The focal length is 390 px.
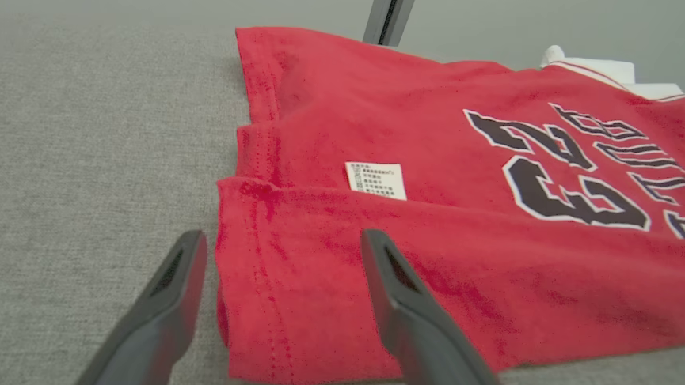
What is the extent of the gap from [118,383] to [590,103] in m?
0.36

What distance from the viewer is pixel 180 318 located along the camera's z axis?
2.95 inches

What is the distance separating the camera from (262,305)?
0.381ft

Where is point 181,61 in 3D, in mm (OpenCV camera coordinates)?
(-111, -92, 261)

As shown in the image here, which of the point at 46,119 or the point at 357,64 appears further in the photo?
the point at 357,64

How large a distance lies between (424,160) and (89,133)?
16.9 centimetres

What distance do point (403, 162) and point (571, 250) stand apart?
8.2 cm

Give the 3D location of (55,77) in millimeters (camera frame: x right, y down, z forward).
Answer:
(-173, -71, 215)

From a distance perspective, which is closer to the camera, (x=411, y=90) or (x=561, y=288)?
(x=561, y=288)

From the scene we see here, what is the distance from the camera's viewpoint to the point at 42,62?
0.23m

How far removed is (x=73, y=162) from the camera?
6.45 inches

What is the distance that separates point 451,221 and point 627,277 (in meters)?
0.07

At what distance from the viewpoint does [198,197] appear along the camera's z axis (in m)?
0.17

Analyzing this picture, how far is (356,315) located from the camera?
0.423ft

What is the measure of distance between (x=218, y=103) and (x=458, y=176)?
0.14m

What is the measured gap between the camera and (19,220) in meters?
0.14

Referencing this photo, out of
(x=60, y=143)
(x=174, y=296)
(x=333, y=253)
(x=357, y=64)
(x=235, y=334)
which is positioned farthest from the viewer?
(x=357, y=64)

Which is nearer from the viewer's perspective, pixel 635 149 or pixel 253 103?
pixel 253 103

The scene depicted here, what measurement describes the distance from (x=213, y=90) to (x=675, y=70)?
3.236ft

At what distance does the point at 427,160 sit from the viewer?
0.658ft

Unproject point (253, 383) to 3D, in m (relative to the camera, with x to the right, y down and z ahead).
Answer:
(-0.028, 0.061, 0.117)

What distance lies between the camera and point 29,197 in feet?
0.47

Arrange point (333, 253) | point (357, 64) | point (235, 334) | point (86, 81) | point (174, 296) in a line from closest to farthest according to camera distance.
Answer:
point (174, 296) → point (235, 334) → point (333, 253) → point (86, 81) → point (357, 64)
